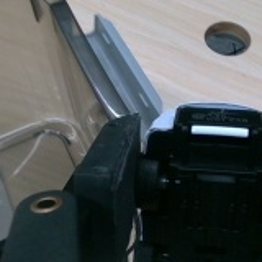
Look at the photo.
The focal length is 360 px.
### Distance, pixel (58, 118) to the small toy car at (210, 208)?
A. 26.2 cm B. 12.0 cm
A.

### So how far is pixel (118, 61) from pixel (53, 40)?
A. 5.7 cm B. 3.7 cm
A.

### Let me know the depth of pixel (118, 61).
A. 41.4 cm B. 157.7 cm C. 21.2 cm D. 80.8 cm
C.

